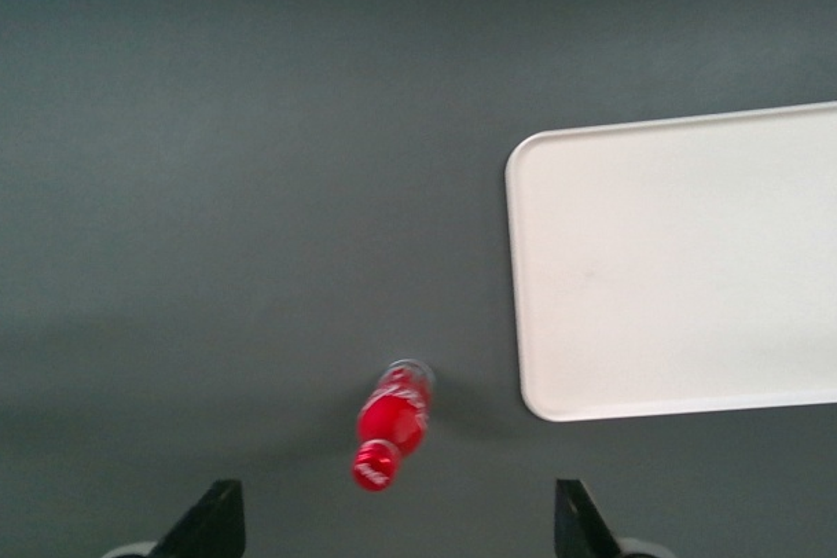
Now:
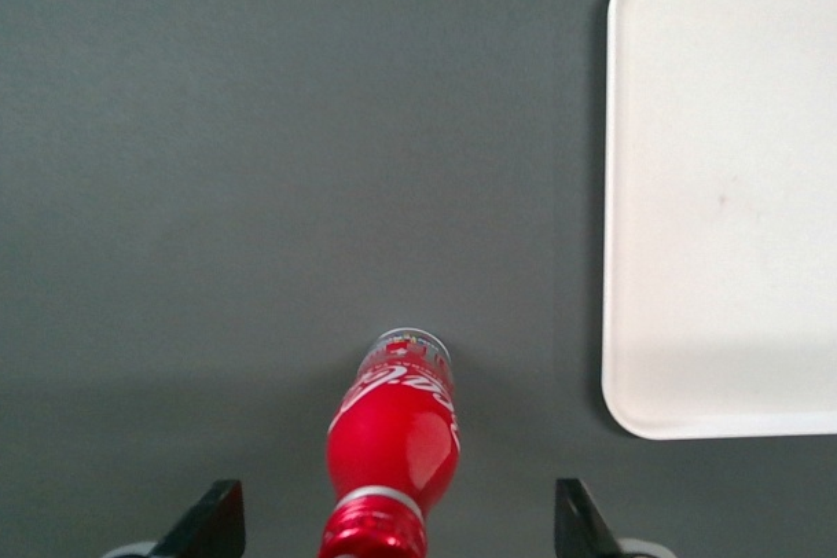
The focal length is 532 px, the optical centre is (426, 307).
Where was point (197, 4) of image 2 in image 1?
[275, 185]
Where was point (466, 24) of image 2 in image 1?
[427, 184]
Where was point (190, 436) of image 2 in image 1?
[281, 429]
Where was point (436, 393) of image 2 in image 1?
[412, 399]
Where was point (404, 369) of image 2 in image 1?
[397, 386]
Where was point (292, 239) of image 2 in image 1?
[335, 312]
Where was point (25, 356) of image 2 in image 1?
[186, 386]
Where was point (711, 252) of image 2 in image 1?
[586, 306]
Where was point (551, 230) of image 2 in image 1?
[487, 298]
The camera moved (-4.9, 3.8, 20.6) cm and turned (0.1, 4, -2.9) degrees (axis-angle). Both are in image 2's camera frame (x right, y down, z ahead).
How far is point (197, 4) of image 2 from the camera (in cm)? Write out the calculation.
Match in image 1: (275, 185)
Lens distortion: small
Corrected for the turn = (275, 185) rotated by (-0.1, -4, 2.9) degrees = (241, 175)
Parallax in y = 175 - 4 = 171 px
Pixels from centre = 175 - 307 = -132 px
Depth = (focal length · move down - pixels from centre · move ahead) / parallax = (532 · 3.8 - (-132) · 20.6) / 171 = (2021.6 - (-2719.2)) / 171 = 4740.8 / 171 = 27.7 cm
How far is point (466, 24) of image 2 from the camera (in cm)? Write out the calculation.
Match in image 1: (427, 184)
Lens distortion: small
Corrected for the turn = (427, 184) rotated by (-0.1, -4, 2.9) degrees = (396, 184)
Parallax in y = 184 - 24 = 160 px
Pixels from centre = 184 - 307 = -123 px
Depth = (focal length · move down - pixels from centre · move ahead) / parallax = (532 · 3.8 - (-123) · 20.6) / 160 = (2021.6 - (-2533.8)) / 160 = 4555.4 / 160 = 28.5 cm
